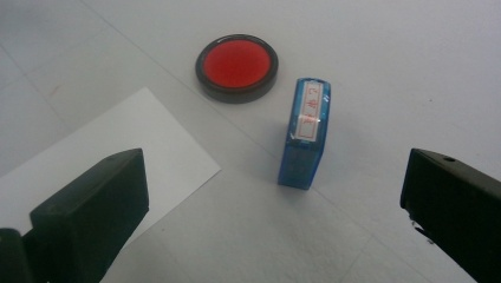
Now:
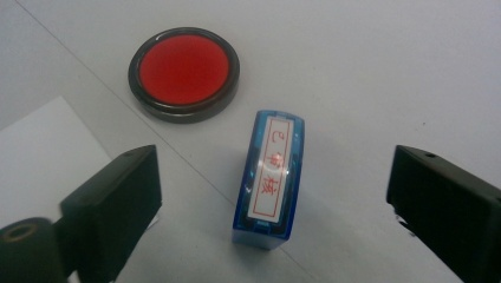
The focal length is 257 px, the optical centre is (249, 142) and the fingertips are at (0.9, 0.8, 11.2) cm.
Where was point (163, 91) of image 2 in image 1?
[222, 78]
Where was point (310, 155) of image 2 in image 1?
[334, 124]
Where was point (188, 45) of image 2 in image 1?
[239, 46]
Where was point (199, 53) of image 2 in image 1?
[248, 52]
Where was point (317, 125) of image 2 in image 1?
[339, 103]
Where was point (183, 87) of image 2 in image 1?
[237, 76]
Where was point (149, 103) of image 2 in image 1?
[212, 87]
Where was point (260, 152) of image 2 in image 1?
[301, 103]
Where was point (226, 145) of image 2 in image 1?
[270, 118]
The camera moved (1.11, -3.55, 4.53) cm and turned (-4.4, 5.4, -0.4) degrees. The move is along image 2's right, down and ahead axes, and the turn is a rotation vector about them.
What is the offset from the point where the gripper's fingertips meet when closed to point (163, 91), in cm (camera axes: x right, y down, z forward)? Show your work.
In image 1: (222, 78)
Lens distortion: small
With the camera's turn undone = (222, 78) rotated by (4.4, -5.4, 0.4) degrees = (197, 55)
Disparity in y = 55 - 91 = -36 px
Pixels from centre = 55 - 142 = -87 px
Depth = (focal length · move down - pixels from centre · move ahead) / disparity = (257 · (-3.55) - (-87) · 4.53) / (-36) = (-912.35 - (-394.11)) / (-36) = -518.24 / (-36) = 14.4 cm
Right of the camera = (x - centre x) · depth / focal length = (163 - 249) · 14.4 / 257 = -4.8 cm
Down from the camera = (y - centre y) · depth / focal length = (91 - 142) · 14.4 / 257 = -2.9 cm
From the fingertips = (right, down, depth) - fingertips = (-4.8, -2.9, 14.4) - (0.9, 0.8, 11.2) = (-5.7, -3.7, 3.2) cm
If I closed now, would that point be between the fingertips? no
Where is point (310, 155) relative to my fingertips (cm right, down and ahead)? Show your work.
In image 1: (334, 124)
Lens distortion: small
With the camera's turn undone = (334, 124) rotated by (4.4, -5.4, 0.4) degrees = (309, 105)
Disparity in y = 105 - 155 = -50 px
Pixels from centre = 105 - 142 = -37 px
Depth = (focal length · move down - pixels from centre · move ahead) / disparity = (257 · (-3.55) - (-37) · 4.53) / (-50) = (-912.35 - (-167.61)) / (-50) = -744.74 / (-50) = 14.9 cm
Right of the camera = (x - centre x) · depth / focal length = (310 - 249) · 14.9 / 257 = 3.5 cm
Down from the camera = (y - centre y) · depth / focal length = (155 - 142) · 14.9 / 257 = 0.8 cm
From the fingertips = (right, down, depth) - fingertips = (3.5, 0.8, 14.9) - (0.9, 0.8, 11.2) = (2.6, 0.0, 3.7) cm
If I closed now, would that point be between the fingertips? no
